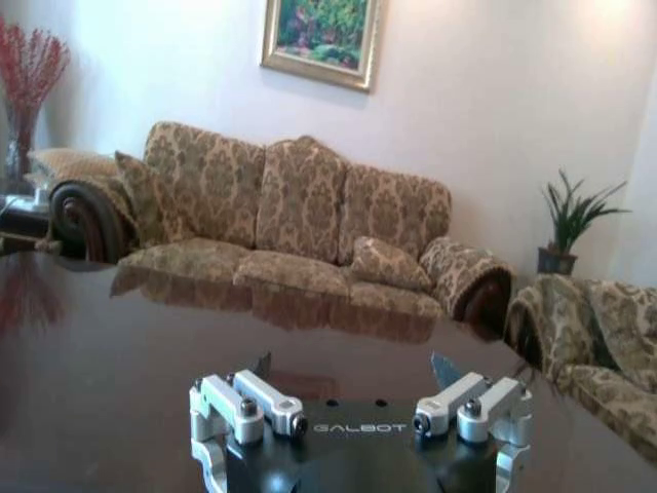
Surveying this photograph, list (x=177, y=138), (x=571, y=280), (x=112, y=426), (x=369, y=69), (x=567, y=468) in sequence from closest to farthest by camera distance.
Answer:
(x=112, y=426) → (x=567, y=468) → (x=571, y=280) → (x=177, y=138) → (x=369, y=69)

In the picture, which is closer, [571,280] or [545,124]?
[571,280]

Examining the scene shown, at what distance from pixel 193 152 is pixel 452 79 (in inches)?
74.44

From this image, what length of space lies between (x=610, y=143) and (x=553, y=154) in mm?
470

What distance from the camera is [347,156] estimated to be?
8.200 feet

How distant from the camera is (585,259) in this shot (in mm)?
2719

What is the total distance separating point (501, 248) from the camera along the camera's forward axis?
2.624 m

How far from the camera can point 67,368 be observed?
61.9 centimetres

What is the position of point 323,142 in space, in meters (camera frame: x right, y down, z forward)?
(-0.062, -0.611, 2.485)

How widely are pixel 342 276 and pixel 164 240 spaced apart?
0.970m

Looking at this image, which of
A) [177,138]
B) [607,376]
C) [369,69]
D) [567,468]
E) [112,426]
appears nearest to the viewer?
[112,426]

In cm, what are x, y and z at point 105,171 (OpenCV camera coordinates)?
(-135.5, -36.1, 197.6)

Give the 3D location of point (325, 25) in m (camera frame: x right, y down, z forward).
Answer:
(-0.045, -1.214, 2.377)

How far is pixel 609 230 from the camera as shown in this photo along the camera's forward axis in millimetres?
2712

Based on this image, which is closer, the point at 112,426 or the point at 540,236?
the point at 112,426

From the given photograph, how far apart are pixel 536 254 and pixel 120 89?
10.751 feet

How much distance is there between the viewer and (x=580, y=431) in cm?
78.8

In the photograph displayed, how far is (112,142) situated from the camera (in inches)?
91.99

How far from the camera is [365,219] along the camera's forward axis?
221.5 cm

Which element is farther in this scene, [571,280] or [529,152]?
[529,152]

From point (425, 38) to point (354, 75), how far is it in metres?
0.561

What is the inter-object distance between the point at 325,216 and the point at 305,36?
3.296 feet

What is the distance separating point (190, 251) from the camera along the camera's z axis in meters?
1.708
